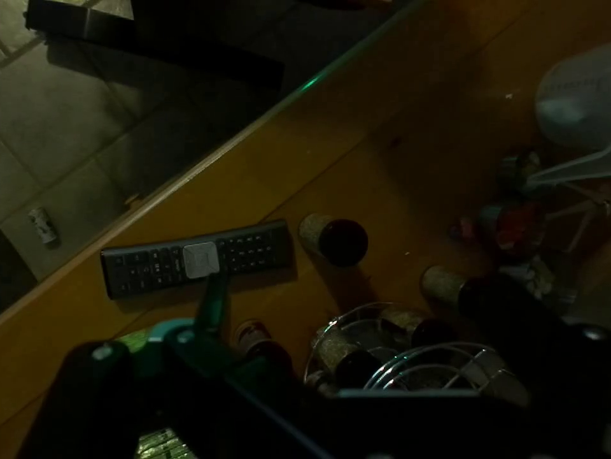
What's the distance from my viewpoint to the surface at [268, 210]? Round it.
Around 51 cm

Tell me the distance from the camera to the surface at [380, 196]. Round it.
Around 54 cm

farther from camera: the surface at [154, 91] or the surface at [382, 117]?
The surface at [154, 91]

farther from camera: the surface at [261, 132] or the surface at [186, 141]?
The surface at [186, 141]

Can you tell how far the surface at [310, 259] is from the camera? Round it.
Around 53 cm

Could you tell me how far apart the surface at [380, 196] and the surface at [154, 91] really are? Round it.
Around 97 cm

